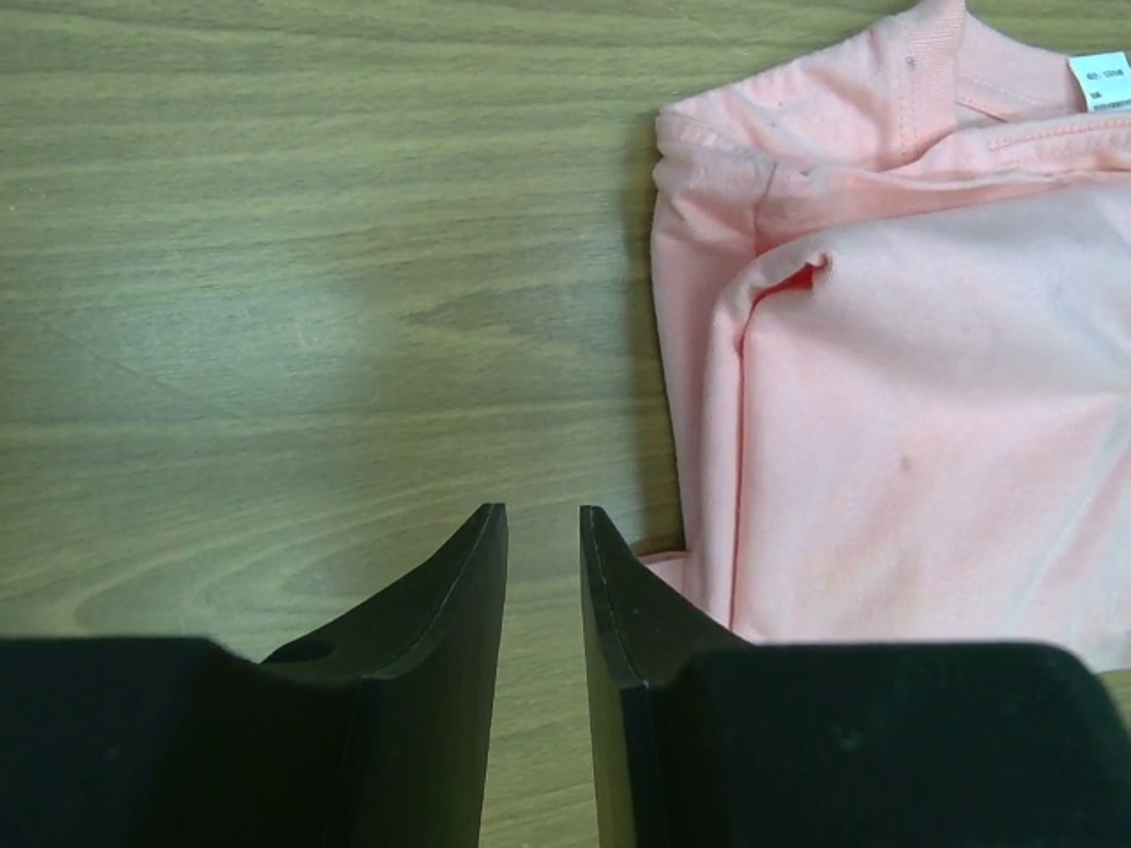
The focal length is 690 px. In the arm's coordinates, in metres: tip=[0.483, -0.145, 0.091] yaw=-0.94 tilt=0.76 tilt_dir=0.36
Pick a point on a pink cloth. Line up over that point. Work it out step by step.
Pink cloth: pixel (893, 230)
Going straight down, the gripper lands at: (495, 461)
Offset right in the image ≈ 0.108 m
Offset up in the image ≈ 0.068 m
Image right, in the arm's axes = (cos(yaw), sin(yaw)) = (cos(-0.94), sin(-0.94)) = (0.590, -0.808)
Image up, in the arm's axes = (-sin(yaw), cos(yaw)) = (0.808, 0.590)
Move = offset right · image right + offset up · image up = 0.108 · (0.590, -0.808) + 0.068 · (0.808, 0.590) = (0.119, -0.047) m
Goal = tip + move = (0.483, -0.145) + (0.119, -0.047) = (0.602, -0.192) m
Distance to move = √(0.119² + (-0.047)²) = 0.128 m
Lined up before moving (within 0.02 m)? 0.128 ≥ 0.02, so no
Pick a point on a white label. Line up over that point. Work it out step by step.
White label: pixel (1101, 75)
Going straight down, the gripper lands at: (495, 461)
Offset right in the image ≈ 0.209 m
Offset up in the image ≈ 0.127 m
Image right, in the arm's axes = (cos(yaw), sin(yaw)) = (cos(-0.94), sin(-0.94)) = (0.590, -0.808)
Image up, in the arm's axes = (-sin(yaw), cos(yaw)) = (0.808, 0.590)
Move = offset right · image right + offset up · image up = 0.209 · (0.590, -0.808) + 0.127 · (0.808, 0.590) = (0.226, -0.094) m
Goal = tip + move = (0.483, -0.145) + (0.226, -0.094) = (0.709, -0.239) m
Distance to move = √(0.226² + (-0.094)²) = 0.245 m
Lined up before moving (within 0.02 m)? 0.245 ≥ 0.02, so no
